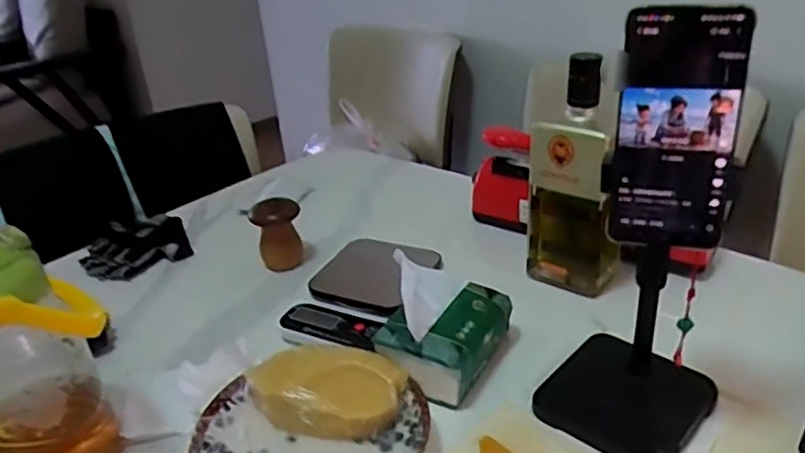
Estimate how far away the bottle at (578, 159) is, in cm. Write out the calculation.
Edges: (574, 53), (574, 293)
Physical size parallel to the image plane ≈ 25.8 cm
Apparent size = 293 - 53 = 240 px
Focal length ≈ 650 px
Distance from the camera = focal length * physical size / apparent size = 650 * 25.8 / 240 = 69.9 cm
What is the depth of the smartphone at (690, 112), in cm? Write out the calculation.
Edges: (695, 6), (672, 245)
Physical size parallel to the image plane ≈ 16.3 cm
Apparent size = sqrt((695 - 672)^2 + (245 - 6)^2) = 240 px
Distance from the camera = focal length * physical size / apparent size = 650 * 16.3 / 240 = 44.1 cm
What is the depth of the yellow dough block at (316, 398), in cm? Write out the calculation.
Edges: (245, 374), (405, 387)
Physical size parallel to the image plane ≈ 14.3 cm
Apparent size = sqrt((405 - 245)^2 + (387 - 374)^2) = 161 px
Distance from the camera = focal length * physical size / apparent size = 650 * 14.3 / 161 = 57.7 cm
